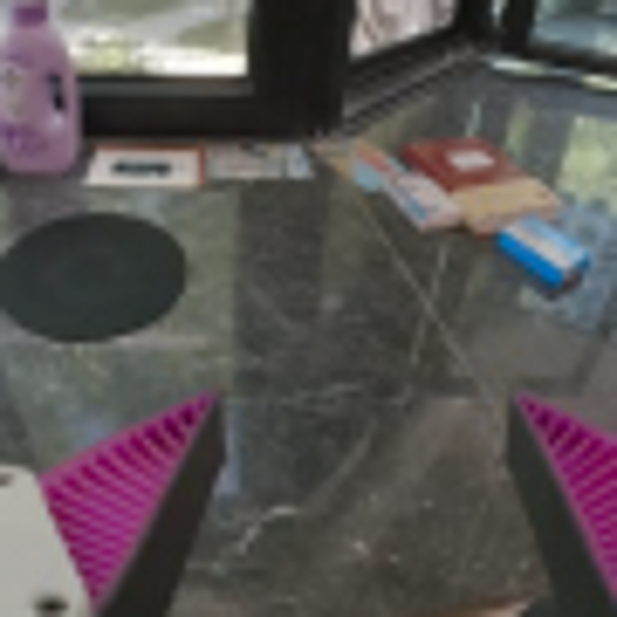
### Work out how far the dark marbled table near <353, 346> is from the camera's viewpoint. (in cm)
58.6 centimeters

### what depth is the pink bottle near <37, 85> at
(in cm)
67.5 centimeters

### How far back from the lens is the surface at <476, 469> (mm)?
482 millimeters

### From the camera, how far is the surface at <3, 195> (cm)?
71.3 centimeters

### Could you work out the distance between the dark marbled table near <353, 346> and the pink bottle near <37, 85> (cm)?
50.8 centimeters

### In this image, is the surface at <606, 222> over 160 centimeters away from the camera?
no

